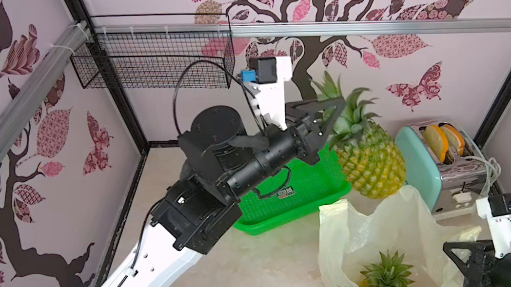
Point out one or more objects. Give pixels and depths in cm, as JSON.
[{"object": "orange bread slice in toaster", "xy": [456, 139], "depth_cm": 96.6}, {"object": "yellow bread slice in toaster", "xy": [436, 138], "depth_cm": 96.5}]
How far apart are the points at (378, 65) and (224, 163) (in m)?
0.802
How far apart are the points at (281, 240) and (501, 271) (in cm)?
60.1
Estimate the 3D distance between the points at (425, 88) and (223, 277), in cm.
83.7
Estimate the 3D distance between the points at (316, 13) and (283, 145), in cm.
61.8
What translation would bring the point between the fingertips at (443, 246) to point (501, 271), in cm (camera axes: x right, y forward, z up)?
3.8, -11.0, -1.4
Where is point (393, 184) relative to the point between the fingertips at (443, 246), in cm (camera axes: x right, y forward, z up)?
-10.0, -5.0, 10.9
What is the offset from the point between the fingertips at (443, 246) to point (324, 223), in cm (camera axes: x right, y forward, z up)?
-20.5, 2.3, 3.7
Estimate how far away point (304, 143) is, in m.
0.447
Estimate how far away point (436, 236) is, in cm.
99.6
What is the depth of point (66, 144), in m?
0.863
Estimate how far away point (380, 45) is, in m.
1.008
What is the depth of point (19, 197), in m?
0.724
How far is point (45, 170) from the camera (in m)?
0.800
